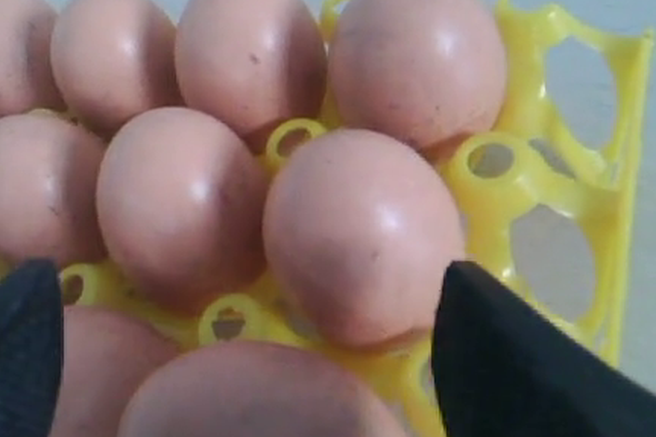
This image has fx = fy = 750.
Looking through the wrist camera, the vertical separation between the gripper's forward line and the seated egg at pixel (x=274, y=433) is 2.1 centimetres down.
